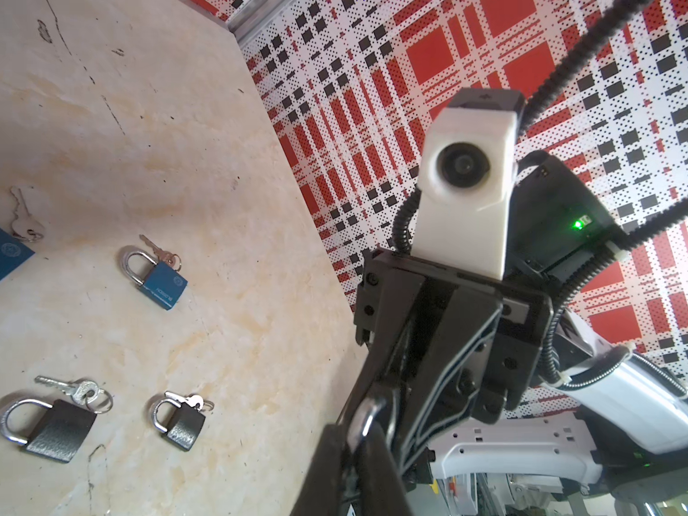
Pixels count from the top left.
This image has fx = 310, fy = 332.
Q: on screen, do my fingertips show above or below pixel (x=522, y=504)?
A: In the photo, the fingertips are above pixel (x=522, y=504).
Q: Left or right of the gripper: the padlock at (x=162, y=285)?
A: Going by the photo, left.
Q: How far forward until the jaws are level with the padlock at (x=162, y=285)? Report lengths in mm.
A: 210 mm in the pointing direction.
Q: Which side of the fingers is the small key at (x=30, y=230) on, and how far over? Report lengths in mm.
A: Approximately 252 mm to the left.
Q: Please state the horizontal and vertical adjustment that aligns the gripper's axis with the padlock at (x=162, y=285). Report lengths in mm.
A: Move the gripper 188 mm to the left and 65 mm down.
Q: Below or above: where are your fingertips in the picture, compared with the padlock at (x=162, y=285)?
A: The fingertips appear below the padlock at (x=162, y=285) in the picture.
